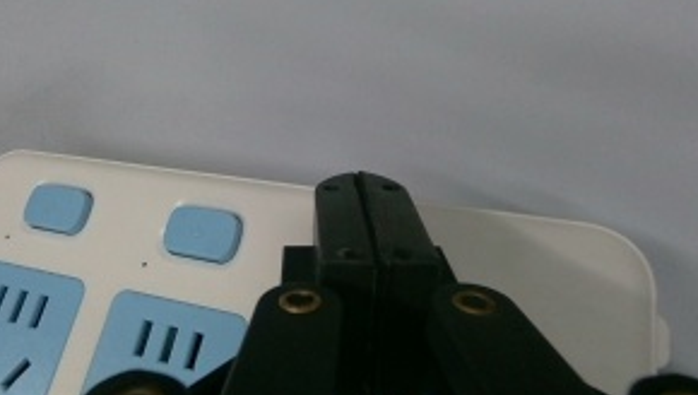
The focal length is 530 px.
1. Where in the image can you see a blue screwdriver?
not in frame
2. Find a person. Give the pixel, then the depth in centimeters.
can't see any person
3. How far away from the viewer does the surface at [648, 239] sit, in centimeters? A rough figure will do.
approx. 13 cm
